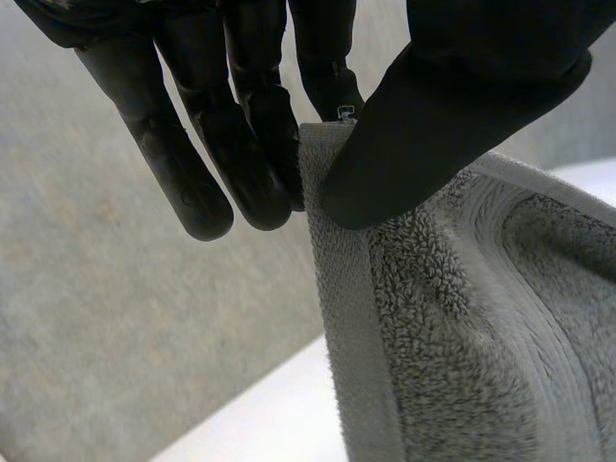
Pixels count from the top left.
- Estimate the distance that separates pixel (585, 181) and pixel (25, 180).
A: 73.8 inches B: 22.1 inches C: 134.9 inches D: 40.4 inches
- D
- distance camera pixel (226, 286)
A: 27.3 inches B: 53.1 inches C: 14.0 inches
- A
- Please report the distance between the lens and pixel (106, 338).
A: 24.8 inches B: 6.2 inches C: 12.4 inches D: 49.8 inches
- A
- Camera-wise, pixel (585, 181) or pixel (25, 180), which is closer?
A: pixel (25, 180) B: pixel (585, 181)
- A
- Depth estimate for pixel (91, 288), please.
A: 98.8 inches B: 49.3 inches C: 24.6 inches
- C
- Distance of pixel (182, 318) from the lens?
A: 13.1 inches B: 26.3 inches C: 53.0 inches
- B
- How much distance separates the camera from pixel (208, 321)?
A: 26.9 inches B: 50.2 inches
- A
